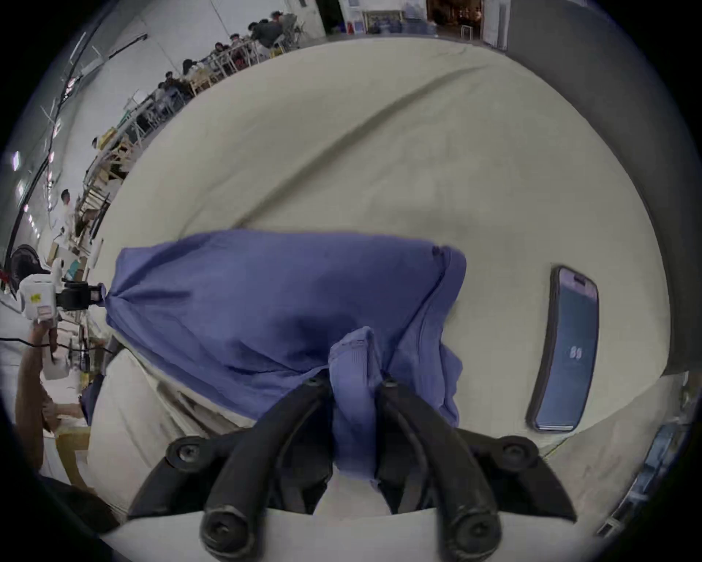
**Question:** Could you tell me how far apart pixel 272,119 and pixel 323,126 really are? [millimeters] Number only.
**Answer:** 132

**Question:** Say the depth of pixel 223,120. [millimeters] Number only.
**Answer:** 352

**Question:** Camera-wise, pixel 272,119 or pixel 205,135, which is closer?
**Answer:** pixel 272,119

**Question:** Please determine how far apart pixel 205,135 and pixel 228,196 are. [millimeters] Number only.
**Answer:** 327

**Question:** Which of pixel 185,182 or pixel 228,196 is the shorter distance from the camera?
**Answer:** pixel 228,196

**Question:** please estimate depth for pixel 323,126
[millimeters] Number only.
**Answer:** 251

